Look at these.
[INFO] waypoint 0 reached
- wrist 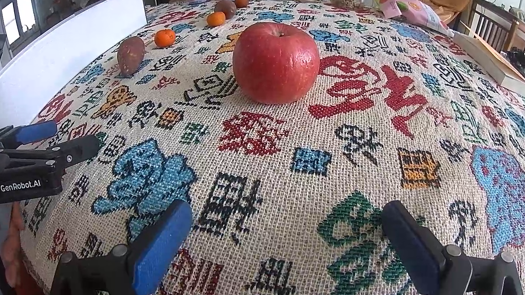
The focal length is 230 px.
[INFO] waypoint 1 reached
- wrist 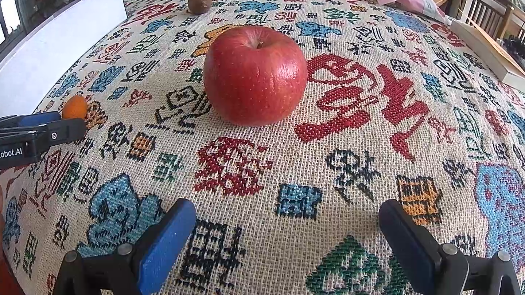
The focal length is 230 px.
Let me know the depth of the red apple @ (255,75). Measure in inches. The distance between the camera and the red apple @ (255,75) comes out to 4.4 inches.
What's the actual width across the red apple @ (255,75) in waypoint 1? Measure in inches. The width of the red apple @ (255,75) in waypoint 1 is 2.5 inches.
